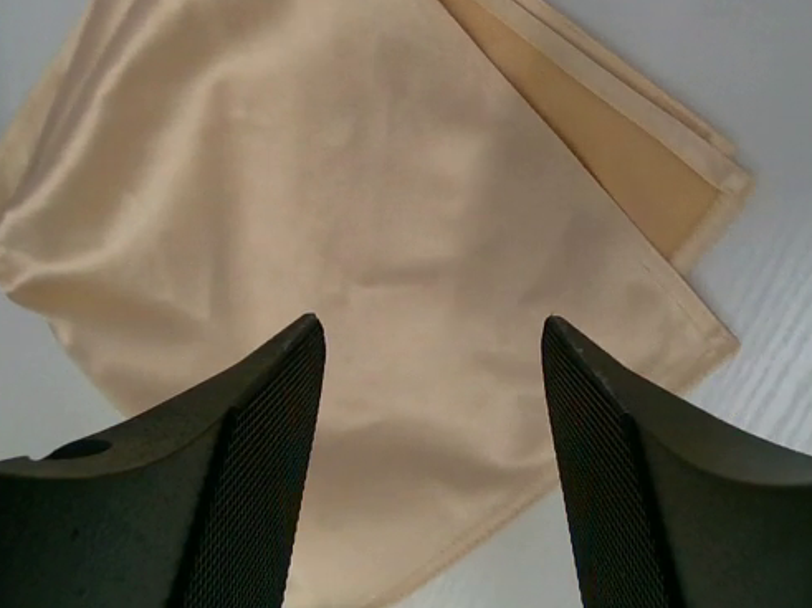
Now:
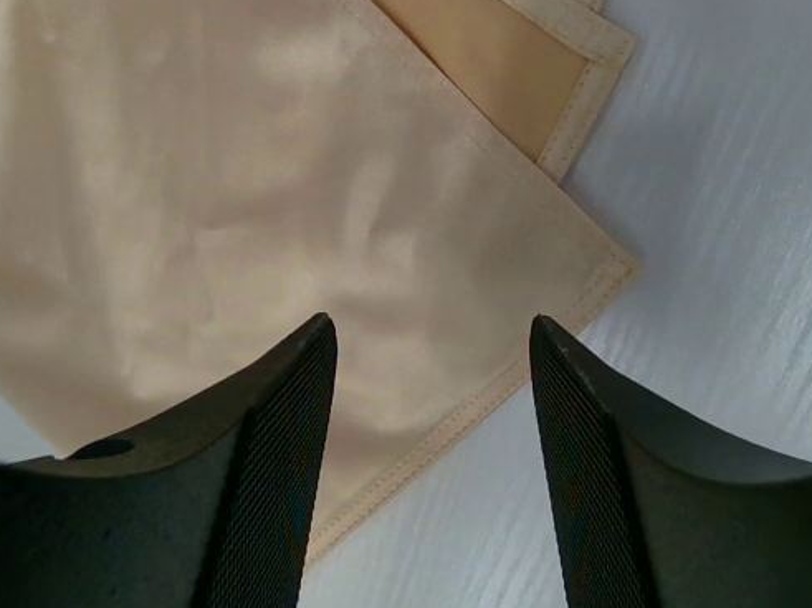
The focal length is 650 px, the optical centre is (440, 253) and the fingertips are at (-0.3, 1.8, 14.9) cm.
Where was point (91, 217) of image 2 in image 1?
[249, 265]
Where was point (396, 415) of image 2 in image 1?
[516, 454]
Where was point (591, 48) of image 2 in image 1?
[721, 182]
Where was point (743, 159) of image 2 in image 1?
out of view
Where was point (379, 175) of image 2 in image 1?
[528, 257]
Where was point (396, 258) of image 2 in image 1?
[533, 324]
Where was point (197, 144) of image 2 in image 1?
[364, 215]
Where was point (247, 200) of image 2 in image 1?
[403, 266]
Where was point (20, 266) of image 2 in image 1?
[159, 303]
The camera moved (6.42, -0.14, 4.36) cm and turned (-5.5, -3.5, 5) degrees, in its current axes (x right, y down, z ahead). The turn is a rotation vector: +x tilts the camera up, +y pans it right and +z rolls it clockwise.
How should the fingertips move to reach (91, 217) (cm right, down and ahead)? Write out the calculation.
Same point in image 1: (249, 265)
Lens distortion: small
Corrected for the turn = (249, 265) rotated by (5.5, 3.5, -5) degrees = (290, 218)
Parallax in x = 290 - 91 = 199 px
Pixels from centre = 290 - 440 = -150 px
Depth = (focal length * move right - pixels from centre * move ahead) / parallax = (650 * 6.42 - (-150) * 4.36) / 199 = (4173 - (-654)) / 199 = 4827 / 199 = 24.3 cm
Right of the camera = (x - centre x) * depth / focal length = (91 - 440) * 24.3 / 650 = -13.0 cm
Down from the camera = (y - centre y) * depth / focal length = (217 - 253) * 24.3 / 650 = -1.3 cm
Offset = (right, down, depth) - fingertips = (-13.0, -1.3, 24.3) - (-0.3, 1.8, 14.9) = (-12.7, -3.1, 9.4) cm
Between the fingers? no
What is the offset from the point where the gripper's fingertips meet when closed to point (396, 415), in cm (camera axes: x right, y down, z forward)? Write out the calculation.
Same point in image 1: (516, 454)
Lens distortion: small
Corrected for the turn = (516, 454) rotated by (5.5, 3.5, -5) degrees = (569, 380)
Parallax in x = 569 - 396 = 173 px
Pixels from centre = 569 - 440 = 129 px
Depth = (focal length * move right - pixels from centre * move ahead) / parallax = (650 * 6.42 - 129 * 4.36) / 173 = (4173 - 562.44) / 173 = 3610.56 / 173 = 20.9 cm
Right of the camera = (x - centre x) * depth / focal length = (396 - 440) * 20.9 / 650 = -1.4 cm
Down from the camera = (y - centre y) * depth / focal length = (415 - 253) * 20.9 / 650 = 5.2 cm
Offset = (right, down, depth) - fingertips = (-1.4, 5.2, 20.9) - (-0.3, 1.8, 14.9) = (-1.1, 3.4, 6.0) cm
Between the fingers? no
